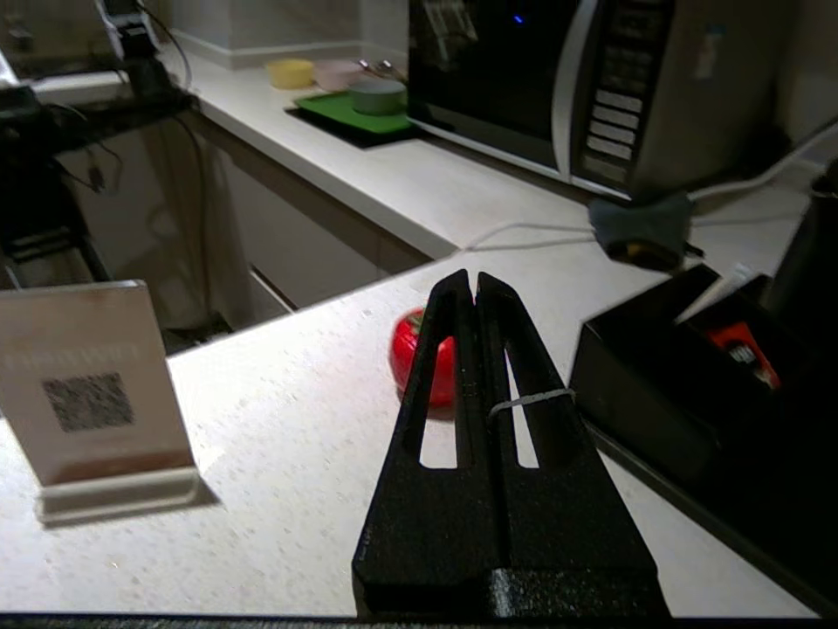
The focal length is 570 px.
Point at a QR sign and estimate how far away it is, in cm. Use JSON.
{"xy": [87, 398], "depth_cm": 34.8}
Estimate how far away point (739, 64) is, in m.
0.759
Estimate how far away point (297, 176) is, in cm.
103.7
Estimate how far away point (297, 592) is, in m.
0.336
